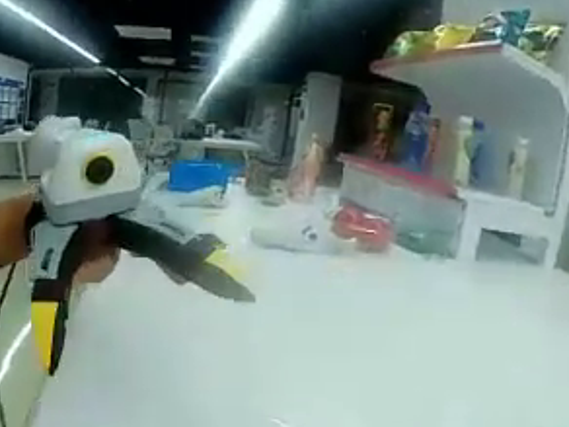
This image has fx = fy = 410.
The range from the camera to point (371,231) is 792 millimeters.
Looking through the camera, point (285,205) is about 1245 millimeters away.
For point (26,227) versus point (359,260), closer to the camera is point (26,227).
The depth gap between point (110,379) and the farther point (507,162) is 762 millimeters.
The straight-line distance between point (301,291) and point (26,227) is 371 millimeters.
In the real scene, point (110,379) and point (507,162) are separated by 1139 millimeters, point to point.
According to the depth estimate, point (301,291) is 565 millimeters from the camera.
